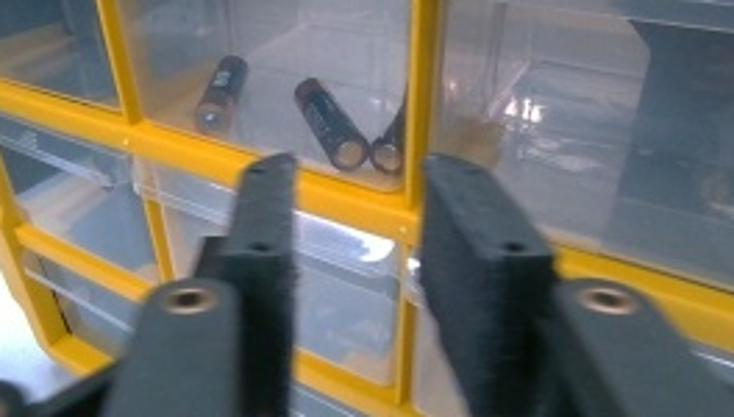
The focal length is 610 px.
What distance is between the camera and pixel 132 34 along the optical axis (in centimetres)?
21.0

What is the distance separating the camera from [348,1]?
0.545 ft

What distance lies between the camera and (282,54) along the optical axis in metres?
0.188

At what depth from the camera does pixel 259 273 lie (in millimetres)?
82

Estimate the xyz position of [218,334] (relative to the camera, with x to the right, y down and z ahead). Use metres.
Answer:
(-0.017, 0.014, 0.068)

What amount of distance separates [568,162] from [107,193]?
0.680 ft

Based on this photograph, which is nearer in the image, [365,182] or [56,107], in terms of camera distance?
[365,182]

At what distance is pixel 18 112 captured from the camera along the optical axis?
0.869ft

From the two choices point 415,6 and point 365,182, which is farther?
point 365,182

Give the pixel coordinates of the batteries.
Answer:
(326, 123)

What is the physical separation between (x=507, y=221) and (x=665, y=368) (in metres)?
0.030

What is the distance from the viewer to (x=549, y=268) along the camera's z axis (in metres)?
0.082

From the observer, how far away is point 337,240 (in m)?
0.206

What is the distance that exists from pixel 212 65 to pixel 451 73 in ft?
0.286

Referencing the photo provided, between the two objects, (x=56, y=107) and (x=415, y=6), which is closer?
(x=415, y=6)

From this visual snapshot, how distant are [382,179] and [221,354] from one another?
132 mm

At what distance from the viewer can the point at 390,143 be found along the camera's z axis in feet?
0.605

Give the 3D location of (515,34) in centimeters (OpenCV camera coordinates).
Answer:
(3.6, -4.2, 14.8)
